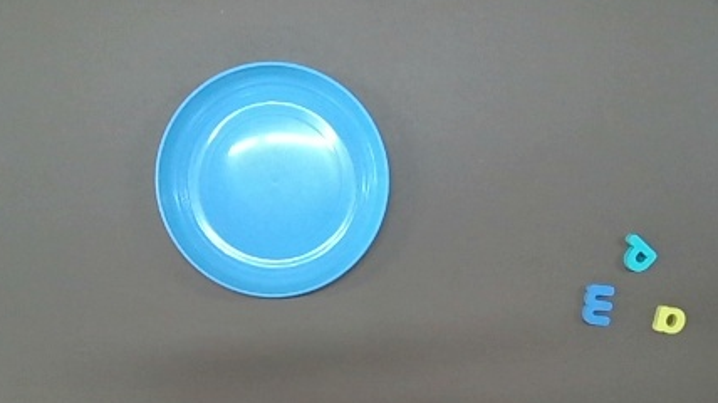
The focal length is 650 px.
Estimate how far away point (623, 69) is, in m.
0.565
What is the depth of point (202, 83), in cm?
56.3
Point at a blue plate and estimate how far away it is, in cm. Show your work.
Position in the image: (270, 180)
Endpoints: (272, 62), (272, 296)
Apparent span = 296 - 62 = 234 px
Physical span: about 19.7 cm
Distance = focal length * physical span / apparent span = 650 * 19.7 / 234 = 54.7 cm
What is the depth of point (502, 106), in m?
0.568
